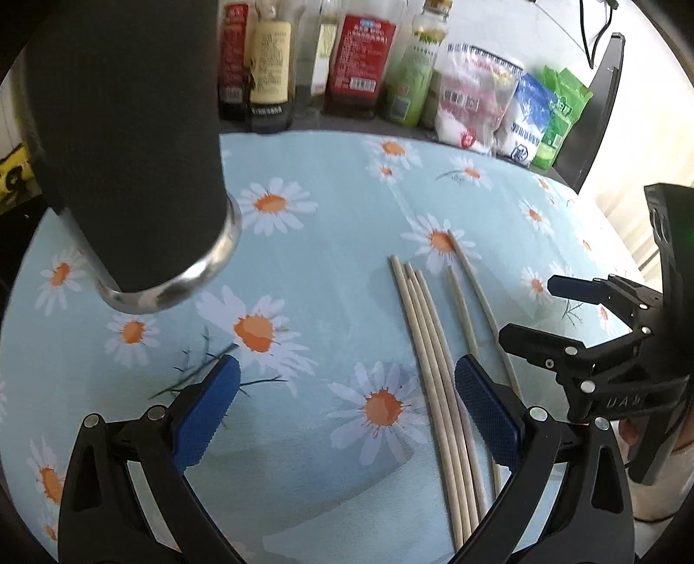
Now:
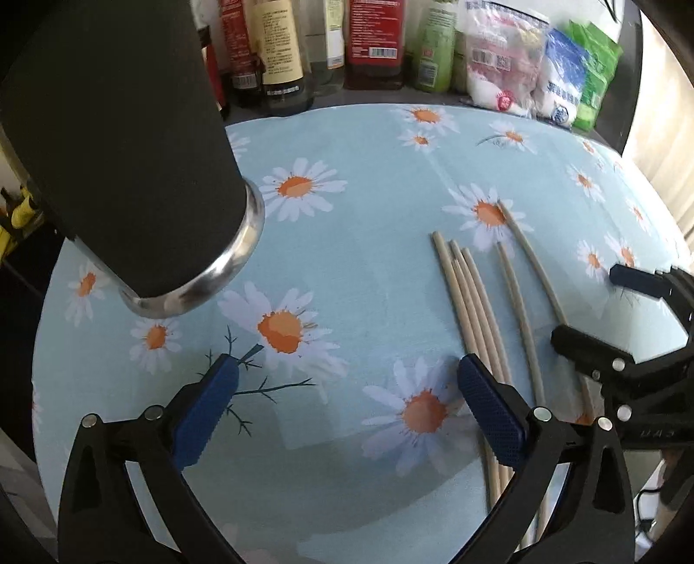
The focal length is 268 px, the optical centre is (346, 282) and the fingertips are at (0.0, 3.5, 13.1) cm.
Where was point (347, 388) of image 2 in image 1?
[314, 385]
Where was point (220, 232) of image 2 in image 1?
[204, 235]
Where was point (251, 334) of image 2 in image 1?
[227, 334]
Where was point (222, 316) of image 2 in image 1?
[200, 316]
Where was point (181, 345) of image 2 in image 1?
[159, 341]
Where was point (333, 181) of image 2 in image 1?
[306, 202]
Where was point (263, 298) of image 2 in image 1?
[239, 302]
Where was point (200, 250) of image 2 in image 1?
[183, 252]
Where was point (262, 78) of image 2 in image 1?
[250, 95]
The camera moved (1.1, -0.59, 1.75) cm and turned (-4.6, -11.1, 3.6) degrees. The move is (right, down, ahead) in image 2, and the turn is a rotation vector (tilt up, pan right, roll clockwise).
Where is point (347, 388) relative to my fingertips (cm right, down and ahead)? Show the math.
Same point in image 1: (314, 385)
Lens distortion: small
With the camera's turn undone = (314, 385) rotated by (4.6, 11.1, -3.6) degrees = (372, 361)
Parallax in y = 361 − 388 = -27 px
Pixels from centre = 361 − 282 = 79 px
Depth = (focal length × move down − pixels from centre × move ahead) ÷ parallax = (268 × (-0.59) − 79 × 1.75) ÷ (-27) = (-158.12 − 138.25) ÷ (-27) = -296.37 ÷ (-27) = 11.0 cm
Right of the camera ≈ 0.0 cm
Down from the camera ≈ 4.6 cm
From the fingertips = (right, down, depth) − fingertips = (0.0, 4.6, 11.0) − (0.0, 3.5, 13.1) = (0.0, 1.1, -2.1) cm
Would the fingertips close on that exact spot? yes
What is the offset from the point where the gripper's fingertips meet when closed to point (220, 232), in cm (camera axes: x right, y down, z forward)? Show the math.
Same point in image 1: (204, 235)
Lens distortion: too large to triangulate
Depth ≈ 12.9 cm
Right of the camera ≈ -6.7 cm
Down from the camera ≈ -2.6 cm
From the fingertips = (right, down, depth) − fingertips = (-6.7, -2.6, 12.9) − (0.0, 3.5, 13.1) = (-6.7, -6.1, -0.2) cm
Would the fingertips close on that exact spot? no
